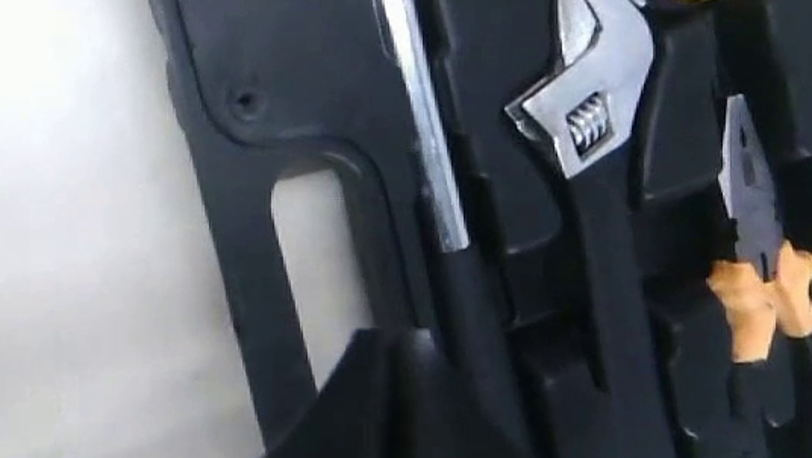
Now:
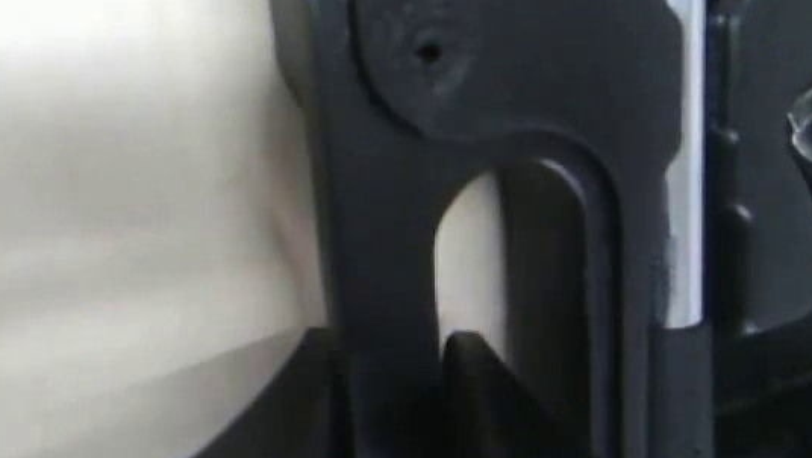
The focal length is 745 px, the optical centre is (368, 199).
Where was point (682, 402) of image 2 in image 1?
[459, 297]
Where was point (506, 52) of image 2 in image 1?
[285, 80]
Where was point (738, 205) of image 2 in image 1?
[478, 171]
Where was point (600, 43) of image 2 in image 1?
[345, 70]
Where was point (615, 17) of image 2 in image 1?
[352, 55]
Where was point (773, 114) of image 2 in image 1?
[485, 106]
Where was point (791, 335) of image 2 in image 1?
[541, 253]
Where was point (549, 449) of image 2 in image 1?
on the gripper
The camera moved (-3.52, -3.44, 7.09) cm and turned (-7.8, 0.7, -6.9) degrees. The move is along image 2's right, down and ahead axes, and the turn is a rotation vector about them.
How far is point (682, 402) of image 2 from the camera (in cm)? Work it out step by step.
Match in image 1: (459, 297)
Lens distortion: small
With the camera's turn undone = (459, 297) rotated by (7.8, -0.7, 6.9) degrees = (443, 205)
Disparity in x = 443 - 682 = -239 px
Pixels from centre = 443 - 368 = 75 px
Depth = (focal length * move right - pixels from centre * move ahead) / disparity = (745 * (-3.52) - 75 * 7.09) / (-239) = (-2622.4 - 531.75) / (-239) = -3154.15 / (-239) = 13.2 cm
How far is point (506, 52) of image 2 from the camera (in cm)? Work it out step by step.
Match in image 1: (285, 80)
Lens distortion: small
With the camera's turn undone = (285, 80) rotated by (7.8, -0.7, 6.9) degrees = (295, -37)
Disparity in x = 295 - 506 = -211 px
Pixels from centre = 295 - 368 = -73 px
Depth = (focal length * move right - pixels from centre * move ahead) / disparity = (745 * (-3.52) - (-73) * 7.09) / (-211) = (-2622.4 - (-517.57)) / (-211) = -2104.83 / (-211) = 10.0 cm
